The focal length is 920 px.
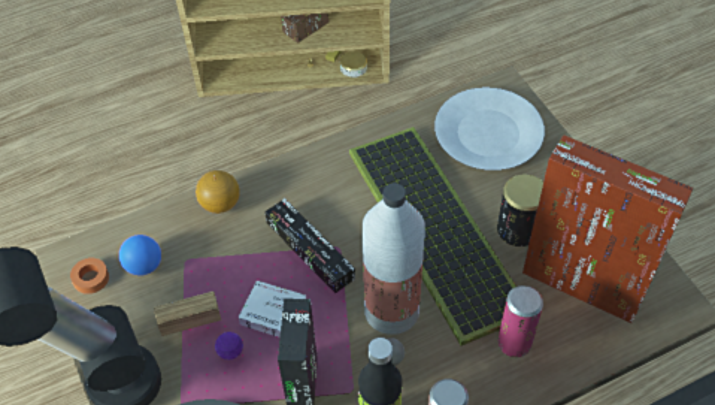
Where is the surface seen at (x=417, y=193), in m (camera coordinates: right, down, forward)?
(0.104, -0.015, 1.601)

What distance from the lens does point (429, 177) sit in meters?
1.620

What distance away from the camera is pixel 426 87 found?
2.867m

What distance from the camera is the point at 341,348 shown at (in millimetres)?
1435

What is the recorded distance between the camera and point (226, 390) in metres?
1.396

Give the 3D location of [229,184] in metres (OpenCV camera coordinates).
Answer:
(-0.216, -0.030, 1.562)

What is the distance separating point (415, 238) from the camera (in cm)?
127.0

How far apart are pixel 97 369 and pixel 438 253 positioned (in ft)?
1.882

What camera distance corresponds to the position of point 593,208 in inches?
51.34

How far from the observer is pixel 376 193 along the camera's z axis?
160.4 cm

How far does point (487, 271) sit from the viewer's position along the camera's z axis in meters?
1.499

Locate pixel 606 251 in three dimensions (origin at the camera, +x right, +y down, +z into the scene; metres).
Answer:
(0.370, 0.073, 1.357)

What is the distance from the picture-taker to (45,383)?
2.286 meters
